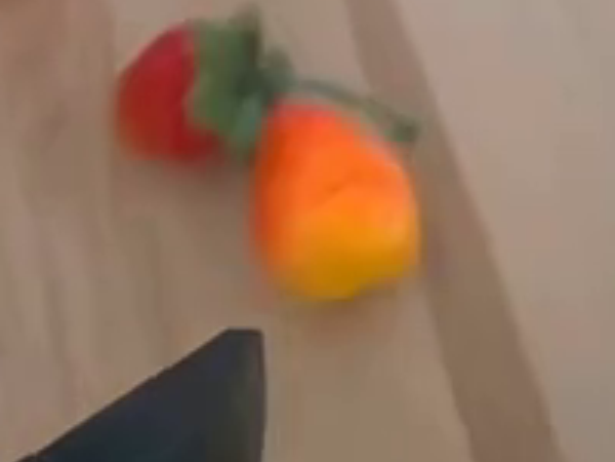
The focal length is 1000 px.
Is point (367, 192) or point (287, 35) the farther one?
point (287, 35)

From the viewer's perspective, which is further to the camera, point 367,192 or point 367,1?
point 367,1

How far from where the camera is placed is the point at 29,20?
0.636ft

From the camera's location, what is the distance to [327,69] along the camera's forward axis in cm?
19.2

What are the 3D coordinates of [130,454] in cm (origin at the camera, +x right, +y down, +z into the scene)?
(-1.3, 1.6, 7.5)

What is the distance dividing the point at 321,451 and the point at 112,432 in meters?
0.097

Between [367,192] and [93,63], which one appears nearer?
[367,192]

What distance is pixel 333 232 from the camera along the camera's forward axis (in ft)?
0.517

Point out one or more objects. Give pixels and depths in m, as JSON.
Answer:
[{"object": "small strawberry", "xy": [164, 93], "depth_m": 0.176}]

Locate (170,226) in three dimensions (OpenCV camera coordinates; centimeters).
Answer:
(-2.4, -0.1, 18.3)

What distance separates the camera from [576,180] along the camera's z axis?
0.187 meters

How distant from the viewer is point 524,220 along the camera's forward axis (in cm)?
18.4

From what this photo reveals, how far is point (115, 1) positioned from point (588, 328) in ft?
0.358

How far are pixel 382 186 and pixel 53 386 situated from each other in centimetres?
6.6

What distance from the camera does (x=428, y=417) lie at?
173 millimetres

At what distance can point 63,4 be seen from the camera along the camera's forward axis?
19.5 centimetres

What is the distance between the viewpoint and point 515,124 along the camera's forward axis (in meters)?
0.190
